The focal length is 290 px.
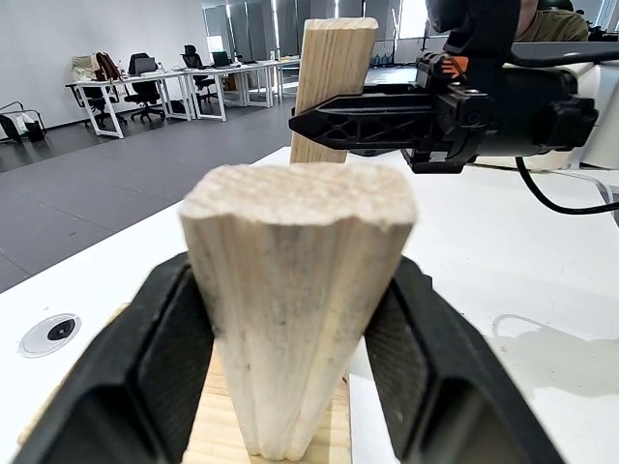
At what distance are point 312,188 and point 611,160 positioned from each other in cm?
20.2

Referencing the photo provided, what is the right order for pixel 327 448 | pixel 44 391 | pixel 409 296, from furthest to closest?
1. pixel 44 391
2. pixel 327 448
3. pixel 409 296

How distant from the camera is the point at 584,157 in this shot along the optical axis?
0.168 metres

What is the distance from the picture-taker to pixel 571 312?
0.989ft

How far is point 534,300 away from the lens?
0.318m

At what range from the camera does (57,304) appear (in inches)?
13.54

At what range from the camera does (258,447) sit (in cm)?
14.6

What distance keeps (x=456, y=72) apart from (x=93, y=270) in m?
0.454

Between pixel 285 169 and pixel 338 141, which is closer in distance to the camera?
pixel 285 169

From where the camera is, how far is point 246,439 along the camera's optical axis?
143 millimetres

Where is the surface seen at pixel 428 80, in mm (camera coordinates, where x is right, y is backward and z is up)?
(63, -150, 83)

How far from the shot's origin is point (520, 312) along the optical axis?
305mm

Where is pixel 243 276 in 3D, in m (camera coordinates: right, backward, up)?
(-0.013, -0.063, -0.007)

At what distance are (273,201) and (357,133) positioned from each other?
0.116 m

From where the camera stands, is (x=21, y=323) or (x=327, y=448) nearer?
(x=327, y=448)

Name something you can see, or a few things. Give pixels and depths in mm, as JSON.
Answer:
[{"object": "leg", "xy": [296, 300], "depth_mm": 66}]

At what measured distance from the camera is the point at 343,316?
7.1 cm

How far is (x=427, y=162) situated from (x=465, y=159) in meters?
0.020
